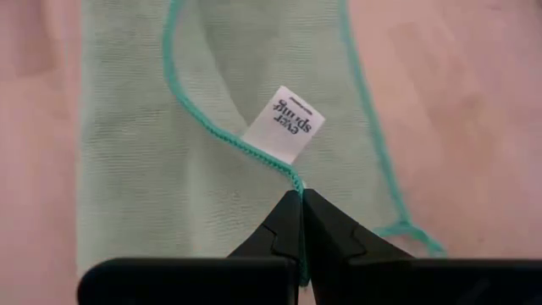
I need to know which is nearer the camera, the surface at <194, 103> or the surface at <290, 210>. Answer: That's the surface at <290, 210>.
How far is it from the surface at <461, 196> over to the surface at <512, 239>? Report lengths in cm. Answer: My estimate is 4.1 centimeters.
Please verify whether the lens is less than 10 centimeters from the surface at <461, 196>. Answer: No
Estimate depth: the surface at <362, 183>. Report lengths in cm. Answer: That's 18.4 centimeters.
